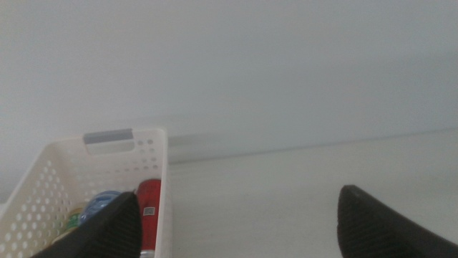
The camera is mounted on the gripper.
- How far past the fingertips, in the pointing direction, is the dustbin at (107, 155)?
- 0.355 metres forward.
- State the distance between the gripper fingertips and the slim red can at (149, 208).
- 0.382 metres away.
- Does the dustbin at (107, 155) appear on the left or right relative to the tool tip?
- It's left for the dustbin at (107, 155).
